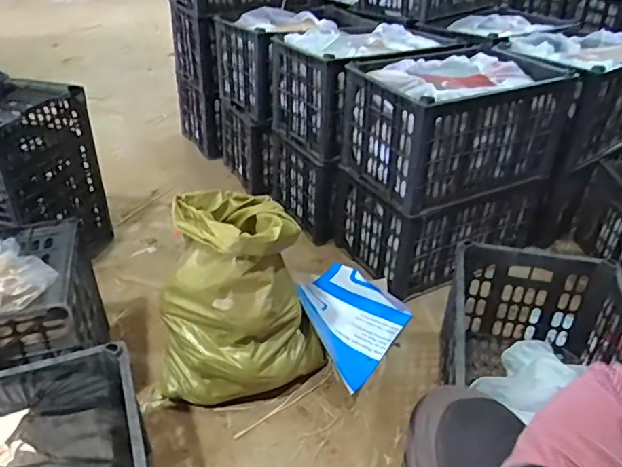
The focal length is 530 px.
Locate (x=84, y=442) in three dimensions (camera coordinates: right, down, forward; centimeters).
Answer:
(-32.7, 30.3, 76.3)

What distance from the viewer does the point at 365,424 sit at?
1.109 metres

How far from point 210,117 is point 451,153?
1064mm

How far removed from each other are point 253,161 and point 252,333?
0.865 m

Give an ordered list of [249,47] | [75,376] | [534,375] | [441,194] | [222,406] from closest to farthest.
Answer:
1. [75,376]
2. [534,375]
3. [222,406]
4. [441,194]
5. [249,47]

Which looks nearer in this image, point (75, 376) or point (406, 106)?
point (75, 376)

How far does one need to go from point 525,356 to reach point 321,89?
814mm

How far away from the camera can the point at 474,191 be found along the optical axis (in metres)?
1.407

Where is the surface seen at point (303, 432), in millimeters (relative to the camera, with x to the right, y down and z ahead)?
(-16, 410, 1090)

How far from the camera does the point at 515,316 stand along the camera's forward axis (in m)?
1.339

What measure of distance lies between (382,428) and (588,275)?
0.603 metres

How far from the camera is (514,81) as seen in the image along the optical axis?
1374 millimetres

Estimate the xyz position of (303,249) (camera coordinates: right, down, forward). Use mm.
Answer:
(-22, 49, 1628)

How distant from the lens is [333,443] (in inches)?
42.40

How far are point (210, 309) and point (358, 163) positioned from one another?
23.72 inches

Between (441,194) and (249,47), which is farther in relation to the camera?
(249,47)

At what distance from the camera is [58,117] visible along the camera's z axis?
131.0 cm

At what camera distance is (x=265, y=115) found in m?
1.675

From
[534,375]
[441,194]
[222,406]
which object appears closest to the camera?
[534,375]

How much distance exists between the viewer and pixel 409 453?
62.0 cm

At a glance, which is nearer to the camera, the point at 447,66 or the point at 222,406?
the point at 222,406

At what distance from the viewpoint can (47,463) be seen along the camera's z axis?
719mm

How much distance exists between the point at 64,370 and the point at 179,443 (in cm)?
30.9
